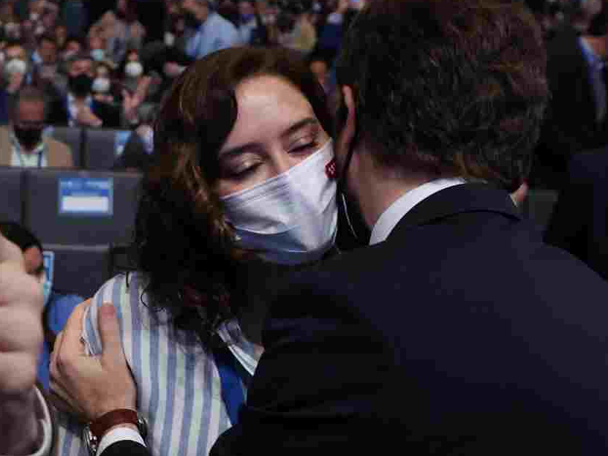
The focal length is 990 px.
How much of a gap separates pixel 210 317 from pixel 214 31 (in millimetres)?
9878

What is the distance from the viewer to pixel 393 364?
1.07m

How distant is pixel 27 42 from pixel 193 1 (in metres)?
2.41

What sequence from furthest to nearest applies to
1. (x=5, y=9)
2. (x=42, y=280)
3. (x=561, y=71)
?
1. (x=5, y=9)
2. (x=561, y=71)
3. (x=42, y=280)

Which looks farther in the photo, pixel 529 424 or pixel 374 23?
pixel 374 23

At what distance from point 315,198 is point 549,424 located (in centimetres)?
64

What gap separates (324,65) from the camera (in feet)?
27.5

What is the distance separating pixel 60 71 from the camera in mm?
10413

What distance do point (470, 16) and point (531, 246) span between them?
337mm

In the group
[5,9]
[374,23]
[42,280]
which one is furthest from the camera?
[5,9]

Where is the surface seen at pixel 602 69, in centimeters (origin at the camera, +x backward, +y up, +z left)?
(-546, 88, -167)

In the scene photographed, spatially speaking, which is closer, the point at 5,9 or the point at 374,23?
the point at 374,23

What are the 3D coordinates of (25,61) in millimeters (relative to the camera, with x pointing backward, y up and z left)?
(-9510, 1594, 2661)

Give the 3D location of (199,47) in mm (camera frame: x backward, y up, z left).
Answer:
(-11028, 2014, 1165)

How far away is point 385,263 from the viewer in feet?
3.85

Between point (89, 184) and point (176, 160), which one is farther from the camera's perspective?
point (89, 184)

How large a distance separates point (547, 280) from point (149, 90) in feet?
25.4

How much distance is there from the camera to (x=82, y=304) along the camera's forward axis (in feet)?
5.39

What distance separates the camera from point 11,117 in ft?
25.3

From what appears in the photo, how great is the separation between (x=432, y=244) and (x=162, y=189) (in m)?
0.57

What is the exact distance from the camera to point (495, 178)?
1.38 meters

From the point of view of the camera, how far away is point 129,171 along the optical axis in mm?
5824

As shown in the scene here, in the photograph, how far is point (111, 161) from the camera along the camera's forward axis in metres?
7.48
